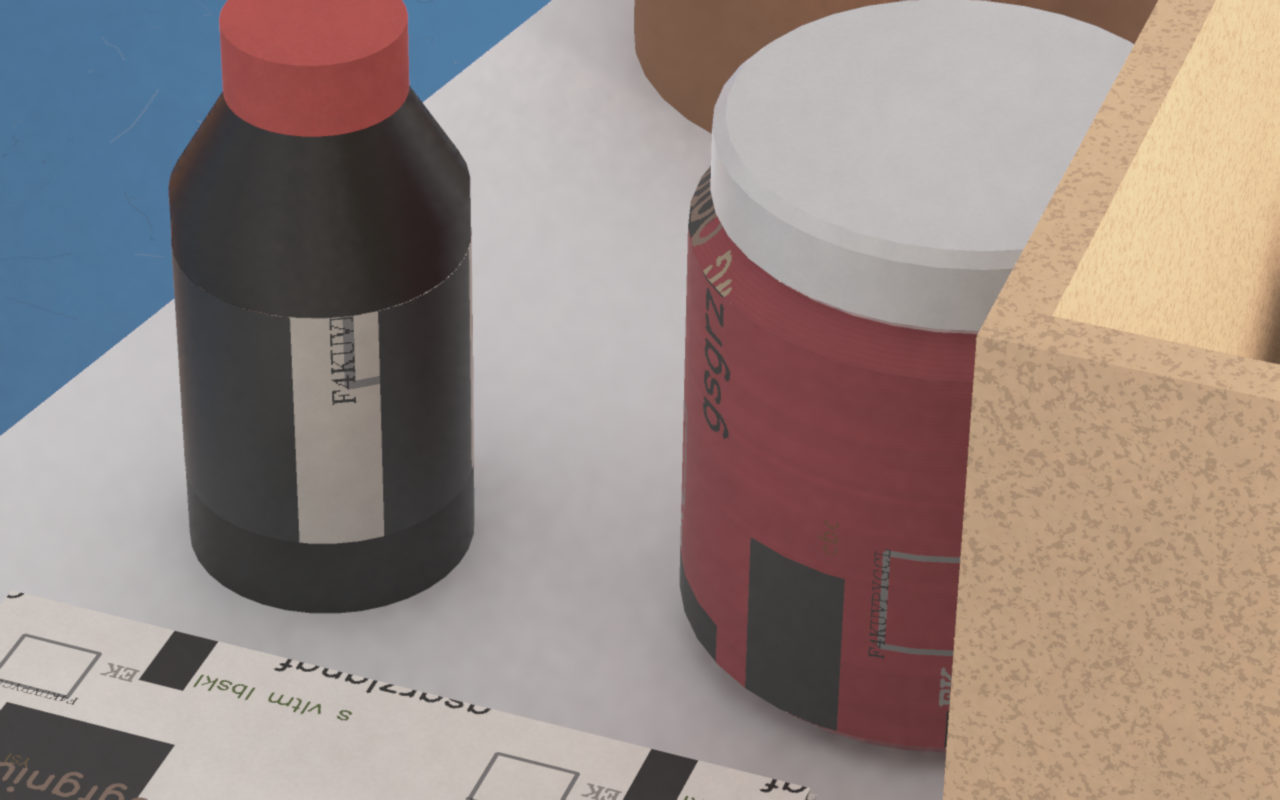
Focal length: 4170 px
Prompt: Determine whether the bottle at (324, 315) is positioned farther from the camera than the point at (1250, 281).
Response: Yes

Prompt: Which is the far one, the point at (719, 564) or the point at (419, 29)?
Response: point at (419, 29)

Prompt: From the camera, how far is the point at (843, 256) (cm)?
Response: 62.4

Prompt: Based on this photo, what's the distance between the point at (1103, 289) and the bottle at (324, 315) (cm)?
Response: 27.5

Prompt: Tell me by how much the point at (251, 616) is farther from the camera than the point at (1103, 289). I need it in cm.
Response: 29.2

